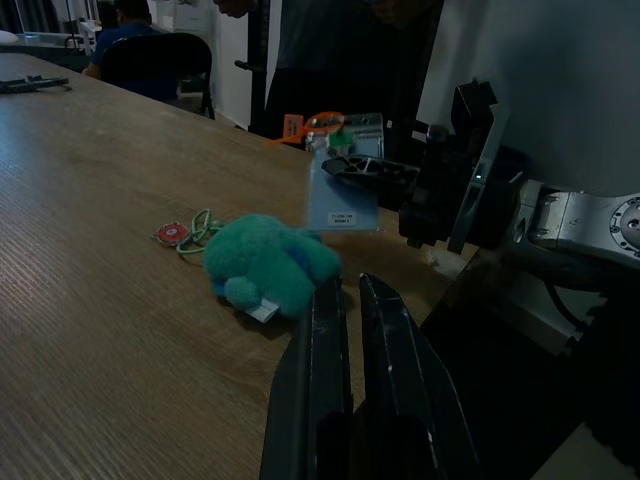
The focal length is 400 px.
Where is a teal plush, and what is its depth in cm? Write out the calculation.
Pixel: (258, 259)
Edges: (233, 304), (297, 229)
Size in the image = √((297 − 233)² + (304 − 229)²) = 99 px
Real size ≈ 7.0 cm
Depth = focal length × real size / size in the image = 400 × 7.0 / 99 = 28.3 cm
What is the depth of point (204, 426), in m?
0.200
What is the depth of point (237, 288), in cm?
27.1
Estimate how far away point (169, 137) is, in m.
0.564
